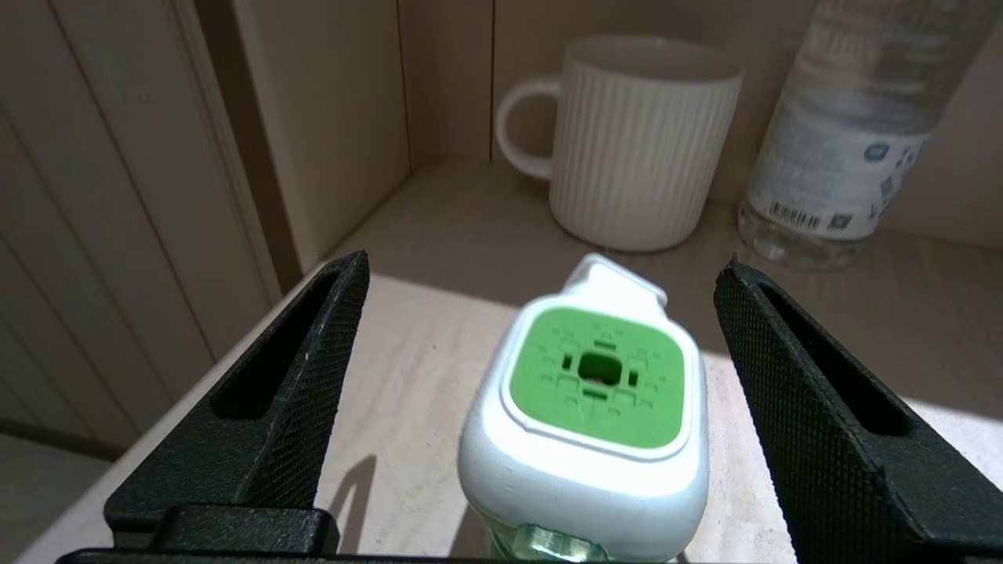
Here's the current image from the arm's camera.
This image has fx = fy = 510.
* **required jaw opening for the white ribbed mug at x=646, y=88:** 12 cm
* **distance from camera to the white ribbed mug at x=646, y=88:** 22 cm
